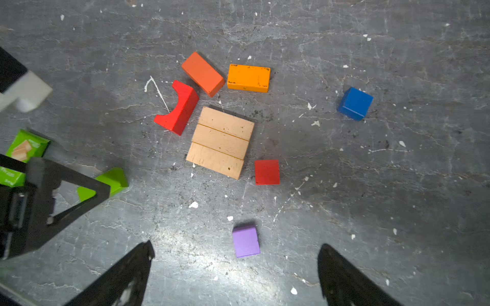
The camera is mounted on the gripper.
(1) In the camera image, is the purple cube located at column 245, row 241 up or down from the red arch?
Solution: Down
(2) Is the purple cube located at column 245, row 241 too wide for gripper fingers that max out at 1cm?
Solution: Yes
